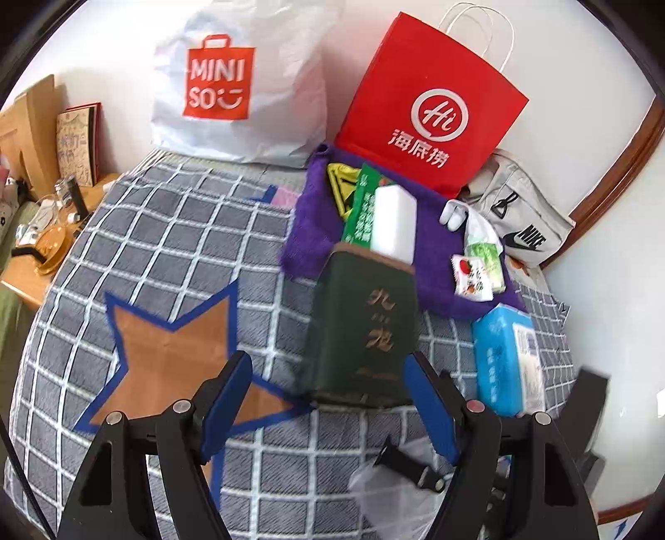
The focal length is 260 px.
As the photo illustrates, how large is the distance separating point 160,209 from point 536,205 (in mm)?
614

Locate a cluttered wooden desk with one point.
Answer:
(25, 287)

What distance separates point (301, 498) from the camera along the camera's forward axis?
14.6 centimetres

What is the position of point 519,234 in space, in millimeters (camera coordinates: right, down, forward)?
(383, -109, 399)

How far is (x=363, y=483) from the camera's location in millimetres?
166

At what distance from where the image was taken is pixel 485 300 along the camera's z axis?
0.303 m

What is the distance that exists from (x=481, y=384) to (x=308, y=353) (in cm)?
22.0

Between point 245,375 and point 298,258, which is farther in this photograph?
point 298,258

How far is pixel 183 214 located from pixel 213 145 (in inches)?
4.25

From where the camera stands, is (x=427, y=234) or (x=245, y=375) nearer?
(x=245, y=375)

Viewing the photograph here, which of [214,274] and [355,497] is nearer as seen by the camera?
[355,497]

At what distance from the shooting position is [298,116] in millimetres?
249

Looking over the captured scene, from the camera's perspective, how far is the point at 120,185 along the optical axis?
215 millimetres

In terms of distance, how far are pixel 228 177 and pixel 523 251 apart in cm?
57.2

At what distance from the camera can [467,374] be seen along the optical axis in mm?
260

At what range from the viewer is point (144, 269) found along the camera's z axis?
0.631 ft

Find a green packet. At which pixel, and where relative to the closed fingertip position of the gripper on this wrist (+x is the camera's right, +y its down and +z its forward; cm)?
(362, 204), offset (3.8, -13.1, 14.7)

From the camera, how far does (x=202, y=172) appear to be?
10.63 inches

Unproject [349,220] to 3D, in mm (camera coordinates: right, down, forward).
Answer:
(23, -75, 273)
